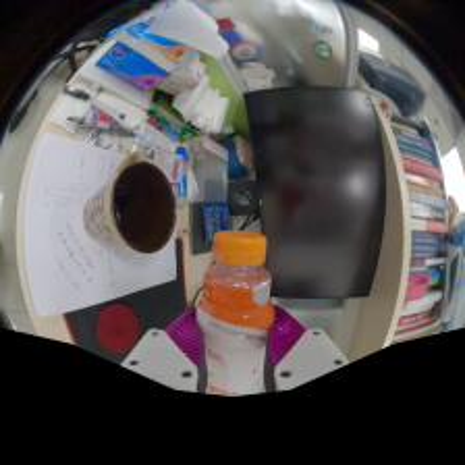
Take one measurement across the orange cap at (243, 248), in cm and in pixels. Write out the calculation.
Physical size ≈ 3.0 cm
Endpoints: (212, 248), (264, 248)
Size in pixels = 264 - 212 = 52 px
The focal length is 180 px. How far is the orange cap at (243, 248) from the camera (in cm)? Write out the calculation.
Depth = focal length · physical size / size in pixels = 180 · 3.0 / 52 = 10.4 cm
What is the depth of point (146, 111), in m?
0.239
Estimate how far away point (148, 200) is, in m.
0.202
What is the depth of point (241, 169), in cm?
50.2
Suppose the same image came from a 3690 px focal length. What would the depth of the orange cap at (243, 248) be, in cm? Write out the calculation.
Depth = focal length · physical size / size in pixels = 3690 · 3.0 / 52 = 212.9 cm
